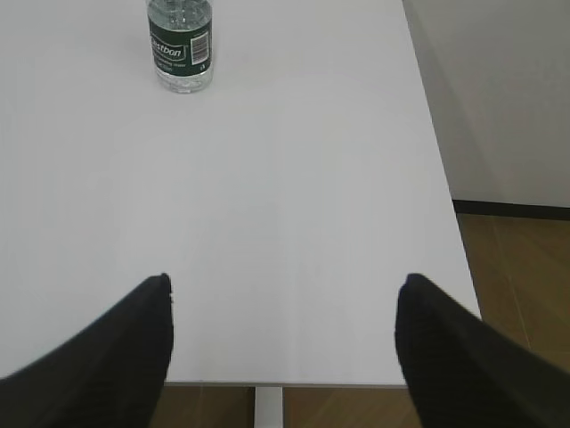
Q1. Length of the straight line joining the spot at pixel (155, 231) and the spot at pixel (471, 51)? (in mm) A rough figure will do.
A1. 677

Q2. Length of the straight line joining the spot at pixel (381, 349) and the spot at pixel (356, 395)? (in mm) A rough figure will do.
A2. 686

Q3. Length of the straight line joining the spot at pixel (500, 62) and the spot at pixel (296, 40)? (in mm) A rough figure will do.
A3. 481

Q4. Check if the spot at pixel (356, 395) is closer to camera than the spot at pixel (155, 231).
A4. no

Q5. closer one? the spot at pixel (296, 40) / the spot at pixel (500, 62)
A5. spot at pixel (296, 40)

